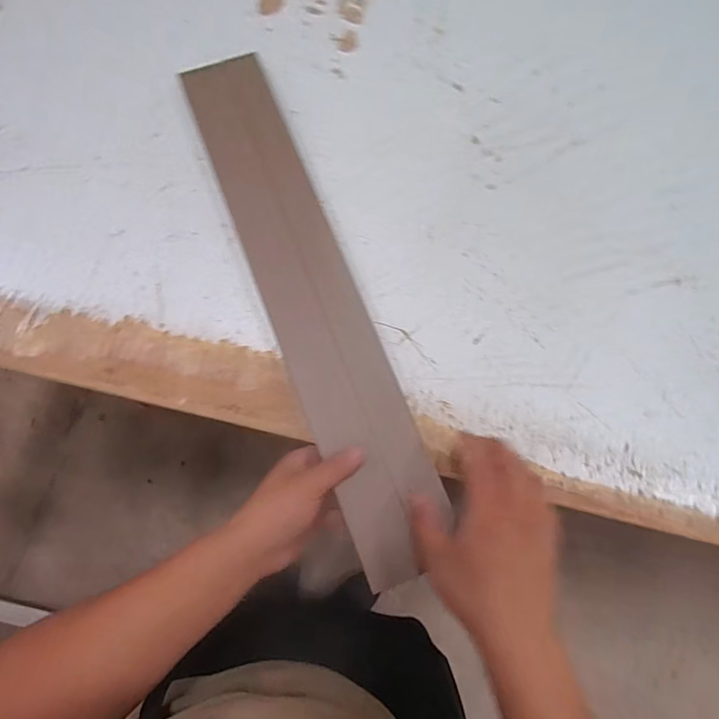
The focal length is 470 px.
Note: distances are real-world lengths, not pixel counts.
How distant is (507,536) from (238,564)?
198mm

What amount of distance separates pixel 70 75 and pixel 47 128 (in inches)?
2.87

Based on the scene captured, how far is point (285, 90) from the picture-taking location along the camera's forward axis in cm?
53.7

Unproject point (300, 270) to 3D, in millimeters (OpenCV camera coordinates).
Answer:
(-58, -83, 454)

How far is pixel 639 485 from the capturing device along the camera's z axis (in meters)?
0.426

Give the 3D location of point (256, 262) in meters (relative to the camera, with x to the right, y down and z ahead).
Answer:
(-0.101, -0.091, 0.456)

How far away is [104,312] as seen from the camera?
0.445 m

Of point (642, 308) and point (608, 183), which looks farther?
point (608, 183)

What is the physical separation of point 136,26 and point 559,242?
0.537 metres

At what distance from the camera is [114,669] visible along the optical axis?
27.8cm

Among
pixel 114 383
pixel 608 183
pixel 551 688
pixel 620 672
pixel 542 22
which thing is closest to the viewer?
pixel 551 688

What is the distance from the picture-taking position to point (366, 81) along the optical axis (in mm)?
547

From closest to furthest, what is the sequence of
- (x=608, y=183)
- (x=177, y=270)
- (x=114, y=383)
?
(x=114, y=383)
(x=177, y=270)
(x=608, y=183)

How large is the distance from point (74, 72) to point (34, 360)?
1.132 feet

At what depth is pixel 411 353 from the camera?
1.473 ft

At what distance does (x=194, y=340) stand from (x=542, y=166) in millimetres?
404

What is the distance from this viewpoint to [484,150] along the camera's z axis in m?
0.528

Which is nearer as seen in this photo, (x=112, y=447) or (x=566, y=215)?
(x=566, y=215)

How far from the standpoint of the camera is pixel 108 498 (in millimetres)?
1176

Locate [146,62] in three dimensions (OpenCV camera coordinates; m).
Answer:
(-0.244, -0.334, 0.546)

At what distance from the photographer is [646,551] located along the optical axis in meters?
1.134

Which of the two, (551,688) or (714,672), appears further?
(714,672)

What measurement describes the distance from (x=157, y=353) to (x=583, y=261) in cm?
42.8
